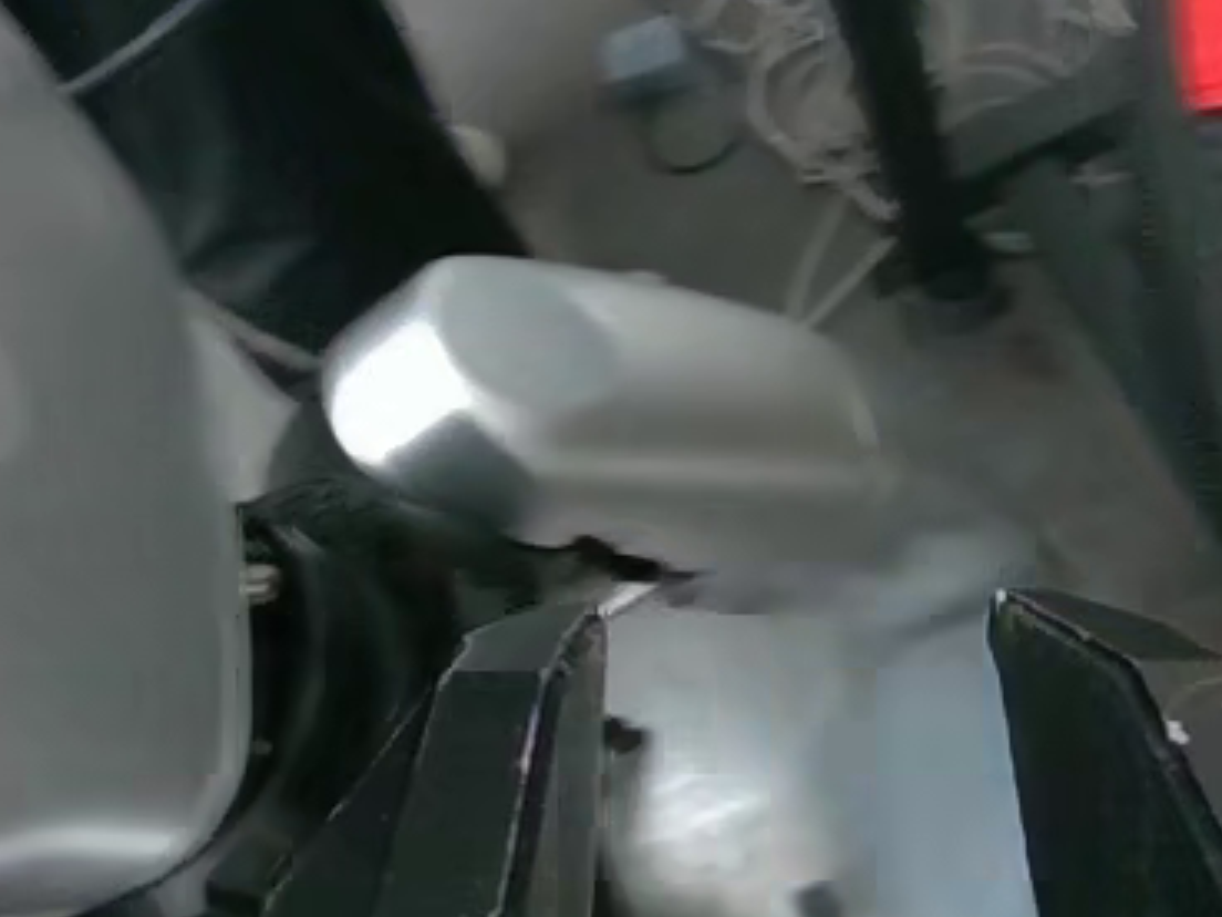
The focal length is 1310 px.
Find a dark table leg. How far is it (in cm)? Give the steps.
Pixel: (884, 14)
Endpoints: (837, 24), (918, 4)
Span in the image = √((918 - 837)² + (24 - 4)²) = 83 px
Actual span ≈ 6.2 cm
Depth = focal length × actual span / span in the image = 1310 × 6.2 / 83 = 97.9 cm
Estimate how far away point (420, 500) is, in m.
0.322
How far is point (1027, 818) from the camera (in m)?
0.099
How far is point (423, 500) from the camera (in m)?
0.323
